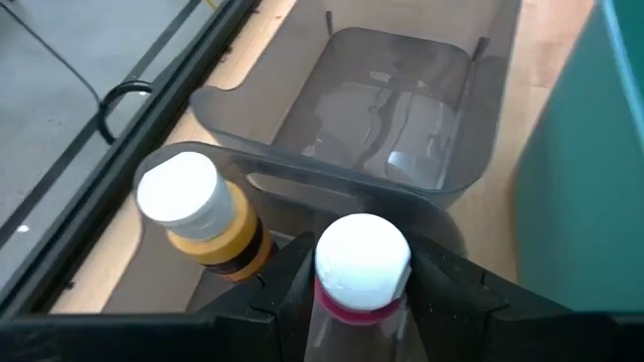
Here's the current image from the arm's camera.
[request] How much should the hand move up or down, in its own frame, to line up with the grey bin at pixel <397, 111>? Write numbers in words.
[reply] up: twenty-four millimetres
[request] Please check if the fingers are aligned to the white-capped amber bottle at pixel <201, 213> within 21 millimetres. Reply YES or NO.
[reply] NO
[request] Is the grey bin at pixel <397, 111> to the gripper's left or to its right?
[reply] right
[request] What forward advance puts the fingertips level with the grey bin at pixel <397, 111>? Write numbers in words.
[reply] one hundred forty-nine millimetres
